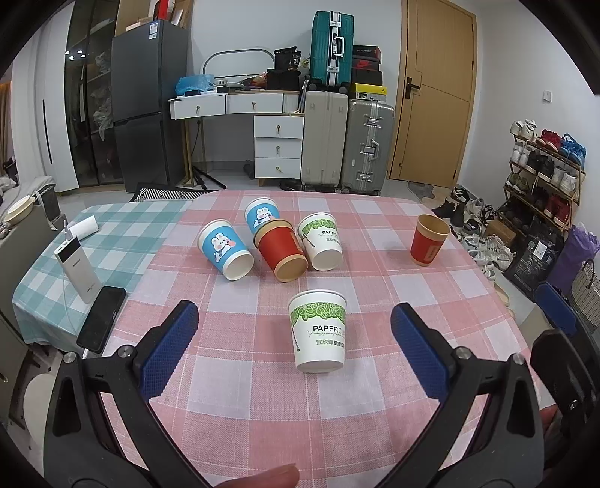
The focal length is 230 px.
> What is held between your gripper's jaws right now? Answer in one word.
Nothing
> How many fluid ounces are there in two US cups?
Two US cups hold 16 US fluid ounces.
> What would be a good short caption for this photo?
Paper cups on a checked tablecloth
> Estimate how far from the lens point x=426, y=315 is. (in mm)
334 mm
> which is deeper point x=141, y=184 or the red cup near x=281, y=250
point x=141, y=184
> i need the depth for the pink checked tablecloth near x=240, y=398
(in mm)
225 mm
> What depth would a depth sensor at the camera report for the fridge near x=145, y=109 in mm?
1478 mm
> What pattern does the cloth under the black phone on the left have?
Teal and white checks
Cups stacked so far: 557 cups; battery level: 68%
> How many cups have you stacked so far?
557 cups
